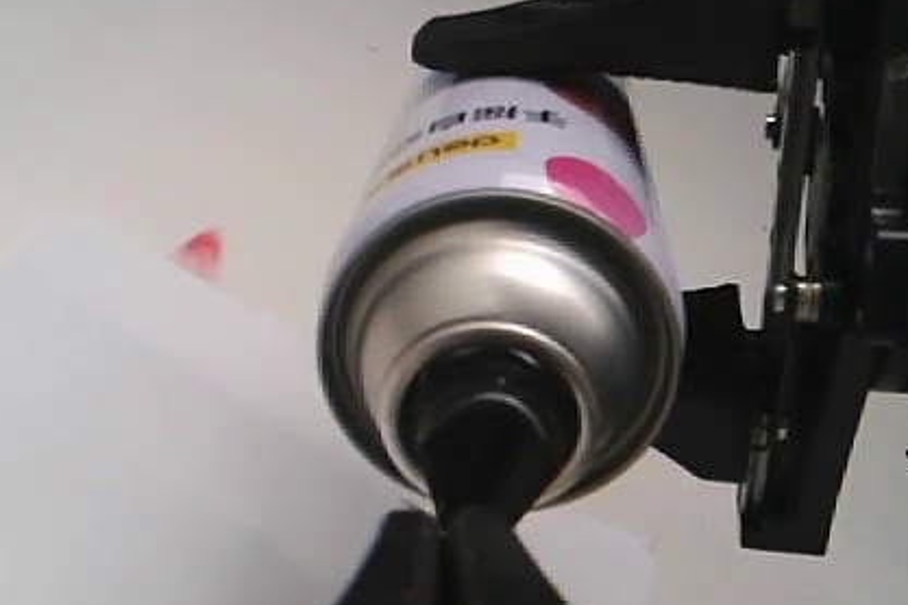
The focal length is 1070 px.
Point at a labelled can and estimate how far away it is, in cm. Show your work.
Pixel: (506, 233)
Edges: (328, 287), (681, 292)
Apparent span = sqrt((681 - 328)**2 + (292 - 287)**2) = 353 px
Actual span ~ 5.6 cm
Depth = focal length * actual span / apparent span = 1070 * 5.6 / 353 = 17.0 cm
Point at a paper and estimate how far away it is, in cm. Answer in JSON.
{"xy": [99, 510], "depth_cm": 28.8}
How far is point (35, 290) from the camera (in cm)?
32.3
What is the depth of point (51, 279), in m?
0.33
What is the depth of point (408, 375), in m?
0.16
